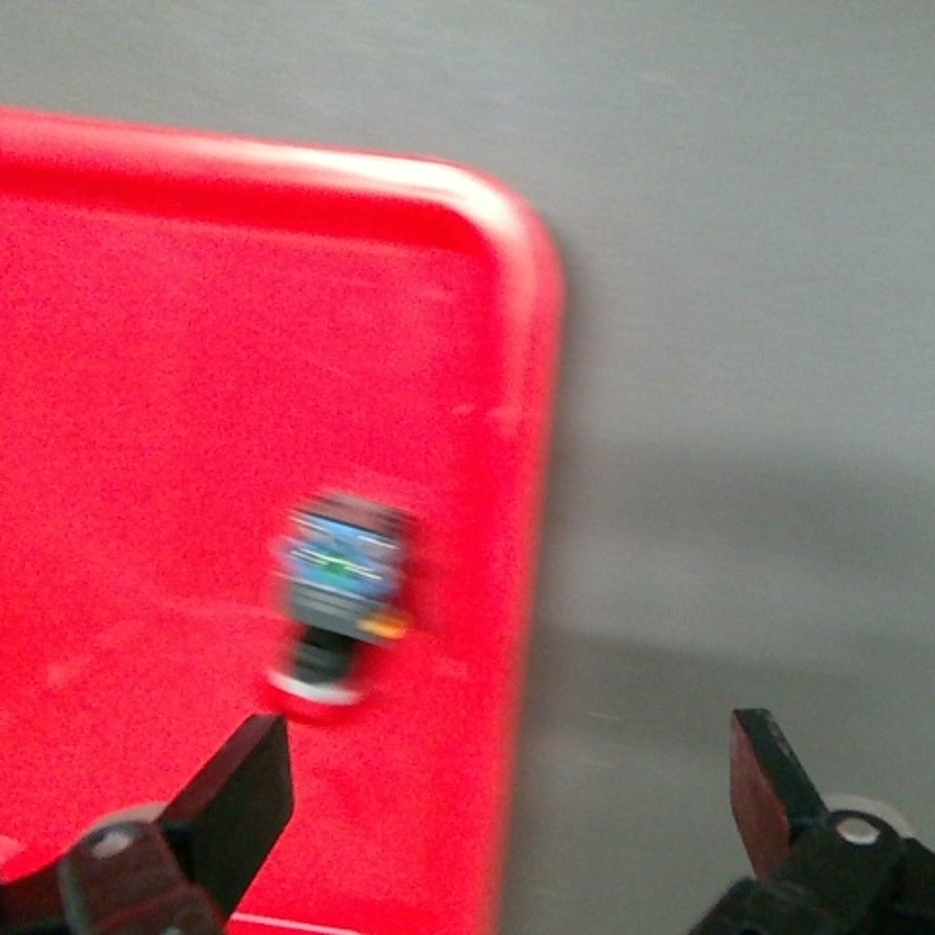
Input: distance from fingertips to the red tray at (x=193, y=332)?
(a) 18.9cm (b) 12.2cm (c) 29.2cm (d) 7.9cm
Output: (a) 18.9cm
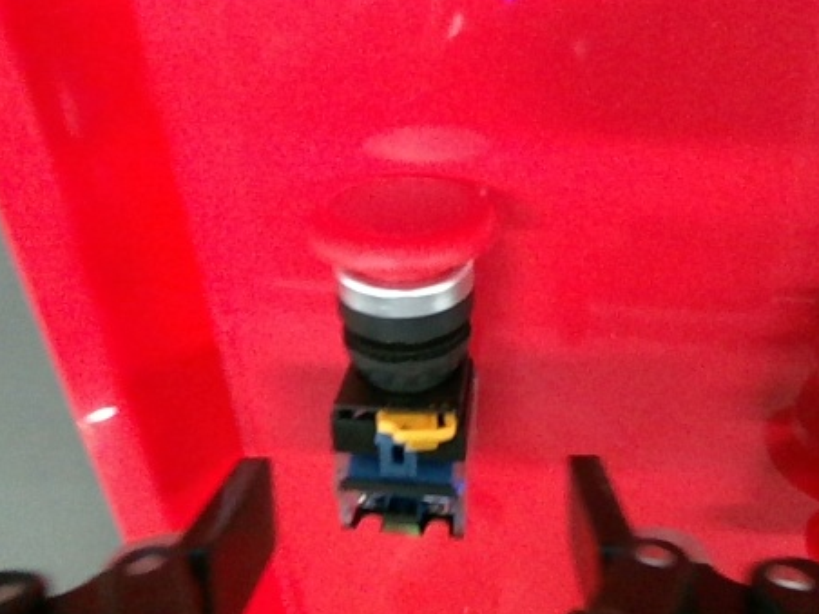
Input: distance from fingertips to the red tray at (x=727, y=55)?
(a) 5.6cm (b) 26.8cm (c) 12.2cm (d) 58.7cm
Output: (c) 12.2cm
